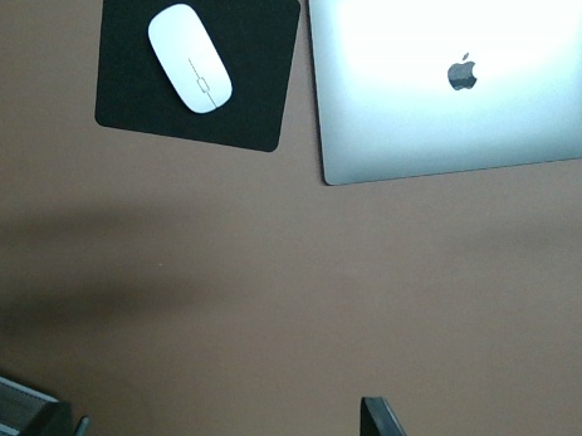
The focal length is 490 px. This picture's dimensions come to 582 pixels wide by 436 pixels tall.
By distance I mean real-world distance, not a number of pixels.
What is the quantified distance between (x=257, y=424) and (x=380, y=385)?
0.166 meters

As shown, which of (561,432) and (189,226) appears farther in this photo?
(561,432)

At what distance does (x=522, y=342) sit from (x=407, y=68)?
0.359 metres

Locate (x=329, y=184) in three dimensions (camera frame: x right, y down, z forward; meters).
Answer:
(0.042, -0.038, 0.551)

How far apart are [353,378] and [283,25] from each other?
42.5cm

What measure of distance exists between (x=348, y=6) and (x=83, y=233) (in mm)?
386

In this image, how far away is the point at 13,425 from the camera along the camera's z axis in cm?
57.7

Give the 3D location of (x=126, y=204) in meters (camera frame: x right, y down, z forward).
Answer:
(-0.191, -0.016, 0.550)

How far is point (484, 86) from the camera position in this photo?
534 millimetres

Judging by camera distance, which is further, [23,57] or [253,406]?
[253,406]

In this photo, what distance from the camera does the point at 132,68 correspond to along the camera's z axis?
0.515 metres

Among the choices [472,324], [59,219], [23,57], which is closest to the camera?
[23,57]

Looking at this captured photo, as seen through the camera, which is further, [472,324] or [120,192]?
[472,324]

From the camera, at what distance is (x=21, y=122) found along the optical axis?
0.522 m

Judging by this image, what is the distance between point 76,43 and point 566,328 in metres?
0.656

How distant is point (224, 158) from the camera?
1.784 feet

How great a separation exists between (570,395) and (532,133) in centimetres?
33.7

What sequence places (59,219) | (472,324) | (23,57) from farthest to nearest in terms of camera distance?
(472,324)
(59,219)
(23,57)

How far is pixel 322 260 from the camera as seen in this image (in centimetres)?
57.7

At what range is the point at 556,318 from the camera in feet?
1.994

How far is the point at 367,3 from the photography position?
1.667ft

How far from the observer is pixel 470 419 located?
635 millimetres

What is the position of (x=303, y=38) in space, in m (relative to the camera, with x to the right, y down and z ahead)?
(0.012, -0.189, 0.519)
